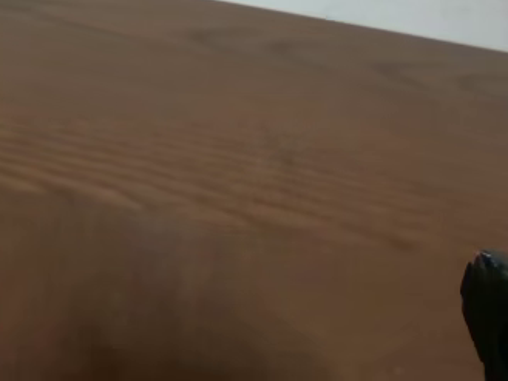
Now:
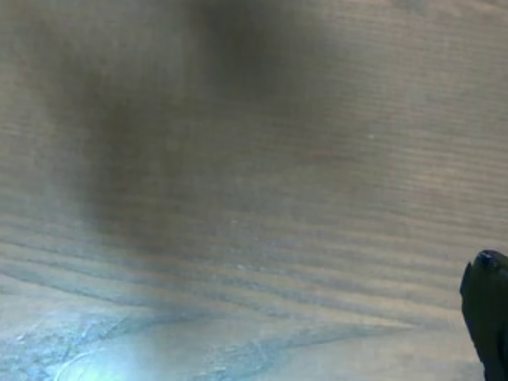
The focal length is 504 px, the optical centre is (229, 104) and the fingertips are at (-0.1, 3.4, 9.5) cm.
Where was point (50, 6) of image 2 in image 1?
[68, 235]
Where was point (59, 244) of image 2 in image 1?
out of view
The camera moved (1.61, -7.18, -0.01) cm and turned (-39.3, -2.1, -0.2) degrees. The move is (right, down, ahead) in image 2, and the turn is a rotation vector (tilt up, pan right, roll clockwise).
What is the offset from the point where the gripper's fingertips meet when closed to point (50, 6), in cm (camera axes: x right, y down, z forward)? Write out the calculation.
Same point in image 1: (68, 235)
Lens distortion: small
Without the rotation = (68, 235) rotated by (39.3, 2.1, 0.2) degrees = (79, -128)
Shift in y = -128 - 6 = -134 px
Pixels from centre = -128 - 104 = -232 px
Depth = (focal length · move down - pixels from centre · move ahead) / shift = (504 · (-7.18) - (-232) · (-0.01)) / (-134) = (-3618.72 - 2.32) / (-134) = -3621.04 / (-134) = 27.0 cm
Right of the camera = (x - centre x) · depth / focal length = (50 - 229) · 27.0 / 504 = -9.6 cm
Down from the camera = (y - centre y) · depth / focal length = (6 - 104) · 27.0 / 504 = -5.2 cm
Offset = (right, down, depth) - fingertips = (-9.6, -5.2, 27.0) - (-0.1, 3.4, 9.5) = (-9.5, -8.6, 17.5) cm
If I closed now, would that point be between the fingertips? no
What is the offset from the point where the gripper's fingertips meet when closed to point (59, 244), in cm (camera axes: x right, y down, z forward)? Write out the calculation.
Same point in image 1: out of view, so can't triangulate
Depth ≈ 24.4 cm
Right of the camera = (x - centre x) · depth / focal length = (59 - 229) · 24.4 / 504 = -8.2 cm
Down from the camera = (y - centre y) · depth / focal length = (244 - 104) · 24.4 / 504 = 6.8 cm
Offset = (right, down, depth) - fingertips = (-8.2, 6.8, 24.4) - (-0.1, 3.4, 9.5) = (-8.1, 3.4, 14.9) cm
If I closed now, would that point be between the fingertips? no
